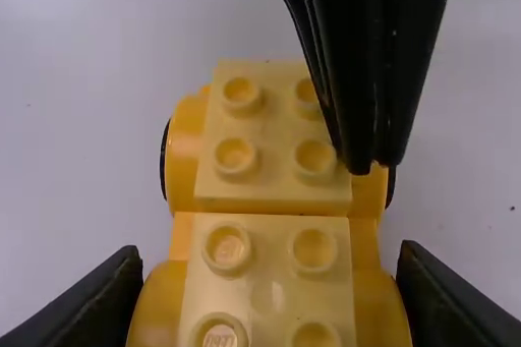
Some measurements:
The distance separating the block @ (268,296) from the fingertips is 24 mm.
